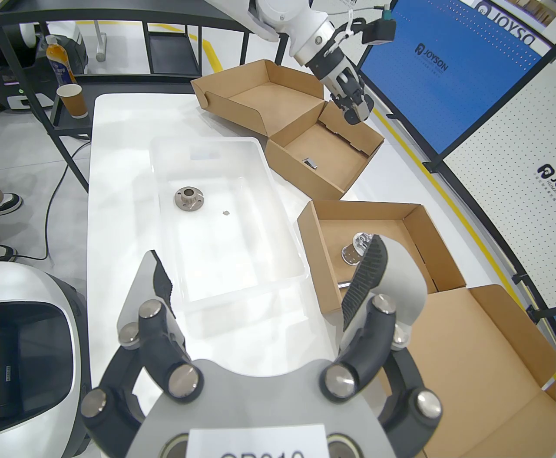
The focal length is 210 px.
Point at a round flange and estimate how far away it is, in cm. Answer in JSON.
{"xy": [190, 199], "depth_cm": 39.0}
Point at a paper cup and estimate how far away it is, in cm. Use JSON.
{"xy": [70, 94], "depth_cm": 64.4}
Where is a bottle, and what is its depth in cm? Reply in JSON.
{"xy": [58, 62], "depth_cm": 64.6}
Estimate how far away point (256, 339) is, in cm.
31.8
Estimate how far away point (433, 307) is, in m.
0.341
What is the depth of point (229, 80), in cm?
56.7
